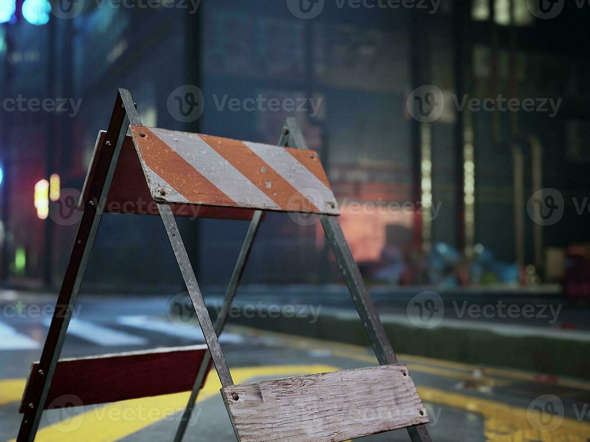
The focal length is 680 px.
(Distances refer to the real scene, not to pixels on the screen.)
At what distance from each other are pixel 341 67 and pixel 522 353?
21086 millimetres

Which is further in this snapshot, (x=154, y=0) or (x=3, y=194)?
(x=3, y=194)

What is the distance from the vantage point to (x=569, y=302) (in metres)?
16.4

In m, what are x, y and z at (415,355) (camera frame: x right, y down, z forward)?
(1.21, 1.36, 6.91)

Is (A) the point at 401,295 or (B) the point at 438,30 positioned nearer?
(A) the point at 401,295

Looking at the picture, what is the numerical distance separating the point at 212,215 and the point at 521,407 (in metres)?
2.61

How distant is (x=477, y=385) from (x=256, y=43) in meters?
20.3

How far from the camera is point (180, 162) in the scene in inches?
93.2

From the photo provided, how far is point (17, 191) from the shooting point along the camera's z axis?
126ft

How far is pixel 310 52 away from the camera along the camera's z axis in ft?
80.2

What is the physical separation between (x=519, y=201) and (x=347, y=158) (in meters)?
6.92

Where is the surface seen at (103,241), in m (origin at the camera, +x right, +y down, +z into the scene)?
(-7.26, 0.76, 25.73)

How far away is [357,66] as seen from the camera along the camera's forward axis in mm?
26021

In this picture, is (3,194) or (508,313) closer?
(508,313)

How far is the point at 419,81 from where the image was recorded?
82.8ft

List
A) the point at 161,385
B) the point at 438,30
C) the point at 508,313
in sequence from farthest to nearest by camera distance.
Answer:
1. the point at 438,30
2. the point at 508,313
3. the point at 161,385

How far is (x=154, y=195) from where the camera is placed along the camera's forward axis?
2.17 meters

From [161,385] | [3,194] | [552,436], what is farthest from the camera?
[3,194]

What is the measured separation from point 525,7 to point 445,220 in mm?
9379

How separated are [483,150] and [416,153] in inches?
143

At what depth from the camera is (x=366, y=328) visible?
8.30 feet

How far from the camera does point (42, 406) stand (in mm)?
2720

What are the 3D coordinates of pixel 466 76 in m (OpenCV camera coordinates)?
(6.62, -5.60, 26.63)
